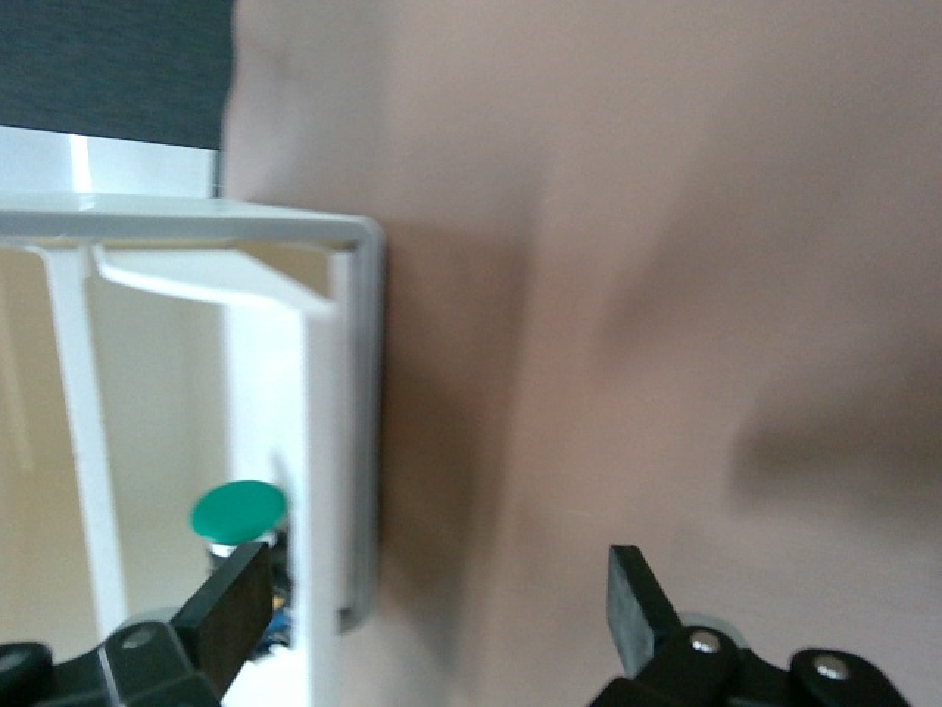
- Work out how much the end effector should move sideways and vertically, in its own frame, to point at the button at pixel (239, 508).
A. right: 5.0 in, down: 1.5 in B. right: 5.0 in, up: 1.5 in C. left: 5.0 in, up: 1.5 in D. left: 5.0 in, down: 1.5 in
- D
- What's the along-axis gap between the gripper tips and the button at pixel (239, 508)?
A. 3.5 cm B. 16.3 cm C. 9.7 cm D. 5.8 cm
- B
